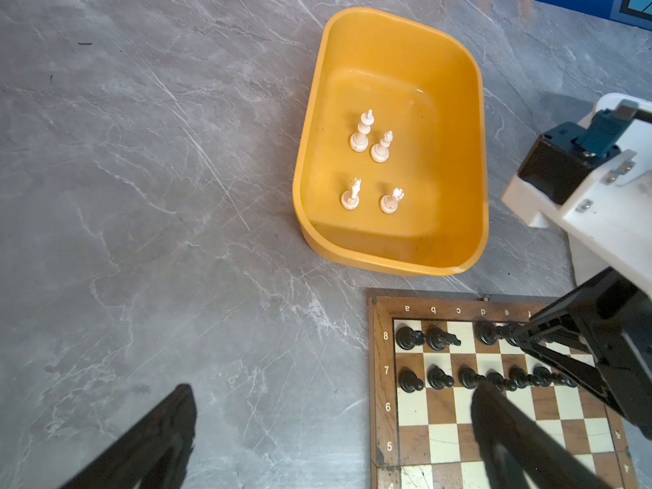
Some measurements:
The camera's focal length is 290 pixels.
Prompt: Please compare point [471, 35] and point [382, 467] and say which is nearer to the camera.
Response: point [382, 467]

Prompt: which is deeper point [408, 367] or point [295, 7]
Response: point [295, 7]

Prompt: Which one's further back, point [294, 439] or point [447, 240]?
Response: point [447, 240]

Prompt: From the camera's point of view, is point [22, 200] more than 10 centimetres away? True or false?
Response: True

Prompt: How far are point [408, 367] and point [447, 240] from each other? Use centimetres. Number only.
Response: 11.6

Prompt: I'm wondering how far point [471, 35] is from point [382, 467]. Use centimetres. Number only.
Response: 49.9

